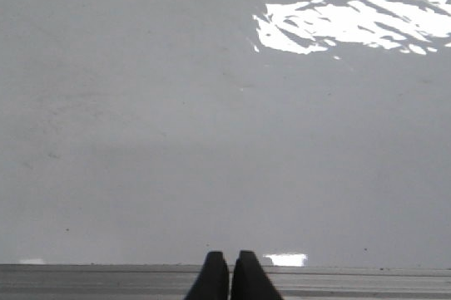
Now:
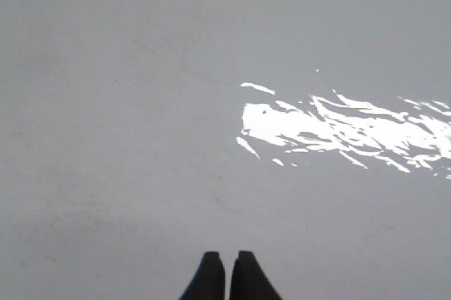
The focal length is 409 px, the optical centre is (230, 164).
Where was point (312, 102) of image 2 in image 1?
out of view
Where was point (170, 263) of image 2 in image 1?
[181, 147]
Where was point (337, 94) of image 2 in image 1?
out of view
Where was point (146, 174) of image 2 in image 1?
[142, 54]
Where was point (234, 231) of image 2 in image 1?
[247, 107]
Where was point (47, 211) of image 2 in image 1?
[40, 107]
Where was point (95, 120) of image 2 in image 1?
[75, 0]
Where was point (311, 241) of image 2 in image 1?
[335, 107]
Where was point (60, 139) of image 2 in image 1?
[40, 26]
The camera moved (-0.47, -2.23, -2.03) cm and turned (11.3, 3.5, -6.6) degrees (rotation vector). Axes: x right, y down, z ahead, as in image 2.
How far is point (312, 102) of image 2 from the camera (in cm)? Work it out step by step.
Same point in image 1: out of view, so can't triangulate
Estimated depth: about 23.0 cm
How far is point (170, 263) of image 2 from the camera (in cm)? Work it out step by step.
Same point in image 1: (181, 147)
Lens distortion: small
Without the rotation = (181, 147) rotated by (-11.3, -3.5, 6.6) degrees = (152, 221)
Shift in y = 221 - 263 = -42 px
Pixels from centre = 221 - 164 = 57 px
Depth = (focal length * move down - pixels from centre * move ahead) / shift = (409 * (-2.23) - 57 * (-2.03)) / (-42) = (-912.07 - (-115.71)) / (-42) = -796.36 / (-42) = 19.0 cm
